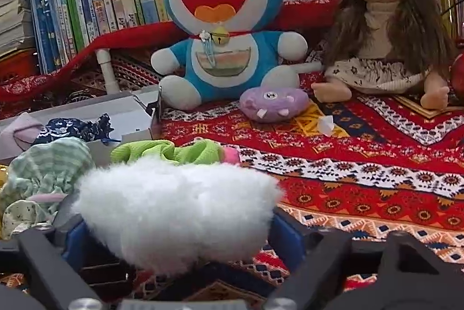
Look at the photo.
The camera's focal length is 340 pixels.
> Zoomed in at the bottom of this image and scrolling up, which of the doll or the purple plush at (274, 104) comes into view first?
The purple plush.
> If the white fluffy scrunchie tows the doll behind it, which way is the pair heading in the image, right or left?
Left.
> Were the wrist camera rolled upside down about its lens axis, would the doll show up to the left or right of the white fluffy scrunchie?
Left.
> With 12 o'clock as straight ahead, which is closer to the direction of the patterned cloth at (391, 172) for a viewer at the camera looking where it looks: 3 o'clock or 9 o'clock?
3 o'clock.
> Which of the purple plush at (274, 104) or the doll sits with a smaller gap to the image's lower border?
The purple plush.
